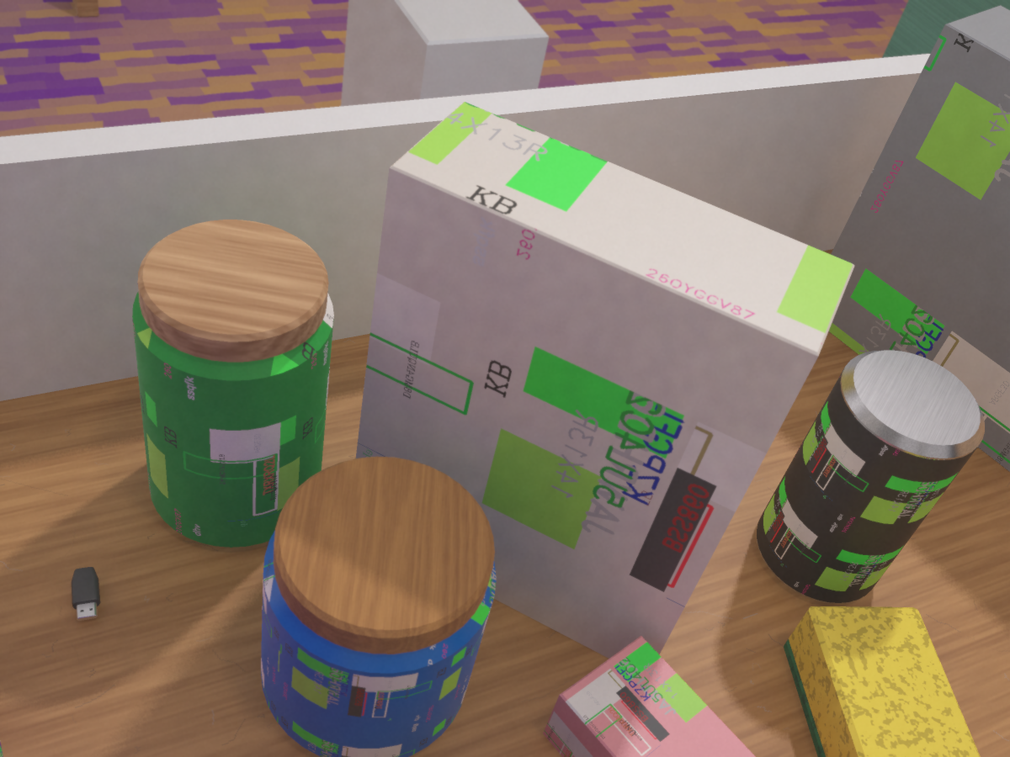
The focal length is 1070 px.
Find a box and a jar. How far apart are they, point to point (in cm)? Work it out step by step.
Box: at (584, 364), depth ≈ 39.2 cm
Jar: at (374, 607), depth ≈ 37.7 cm
Offset in the image plane ≈ 11.4 cm
Depth offset = 39.2 − 37.7 = 1.5 cm
Distance = √(offset in the image plane² + depth offset²) = √(11.4² + 1.5²) = 11.5 cm
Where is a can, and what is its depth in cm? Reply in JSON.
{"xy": [868, 474], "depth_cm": 47.2}
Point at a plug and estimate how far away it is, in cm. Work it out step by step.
Position in the image: (85, 593)
Edge pixels: (85, 567), (85, 619)
Size in the image = 619 − 567 = 52 px
Physical size ≈ 2.4 cm
Distance = focal length × physical size / size in the image = 1070 × 2.4 / 52 = 49.4 cm
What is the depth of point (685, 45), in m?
2.53
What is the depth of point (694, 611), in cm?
52.2
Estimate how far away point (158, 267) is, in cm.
42.6
